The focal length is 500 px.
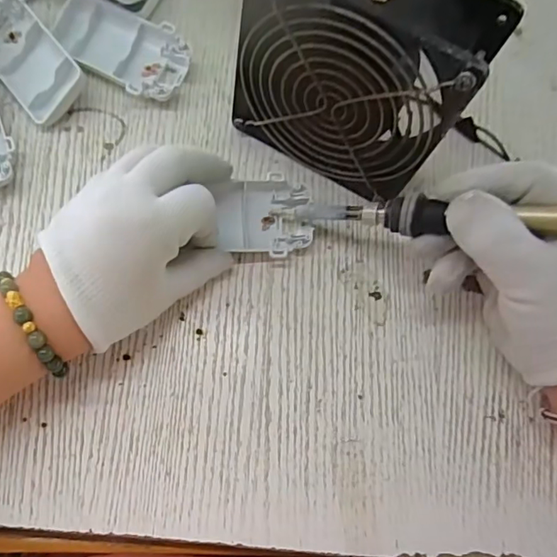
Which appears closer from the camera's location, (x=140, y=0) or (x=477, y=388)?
(x=477, y=388)

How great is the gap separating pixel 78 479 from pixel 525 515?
0.271m

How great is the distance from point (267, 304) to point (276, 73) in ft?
0.425

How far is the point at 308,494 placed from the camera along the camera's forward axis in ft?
0.947

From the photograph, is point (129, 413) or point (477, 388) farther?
point (477, 388)

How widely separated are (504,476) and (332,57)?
0.836 ft

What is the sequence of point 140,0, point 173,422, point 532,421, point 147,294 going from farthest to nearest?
point 140,0, point 532,421, point 173,422, point 147,294

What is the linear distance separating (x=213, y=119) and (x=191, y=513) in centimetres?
26.0

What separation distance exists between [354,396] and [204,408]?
9.4 centimetres

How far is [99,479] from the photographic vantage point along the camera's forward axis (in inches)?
10.71

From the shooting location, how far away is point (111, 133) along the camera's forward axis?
0.348 meters

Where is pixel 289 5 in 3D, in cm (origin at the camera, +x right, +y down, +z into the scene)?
(0.2, -12.2, 26.2)

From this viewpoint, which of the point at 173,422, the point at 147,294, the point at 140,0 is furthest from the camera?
the point at 140,0

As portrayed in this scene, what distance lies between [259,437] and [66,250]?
15.6 centimetres

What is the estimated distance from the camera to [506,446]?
1.040 ft

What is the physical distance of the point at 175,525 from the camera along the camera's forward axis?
27.0cm

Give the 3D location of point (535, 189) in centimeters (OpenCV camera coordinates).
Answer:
(12.4, -4.0, 28.3)

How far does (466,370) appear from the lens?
1.078ft

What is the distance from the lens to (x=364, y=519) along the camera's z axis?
28.8cm

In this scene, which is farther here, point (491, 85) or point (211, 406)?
point (491, 85)

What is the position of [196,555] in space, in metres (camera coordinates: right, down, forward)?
(-0.051, 0.174, 0.283)

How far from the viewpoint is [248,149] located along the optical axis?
1.177ft

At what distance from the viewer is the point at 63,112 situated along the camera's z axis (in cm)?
33.8
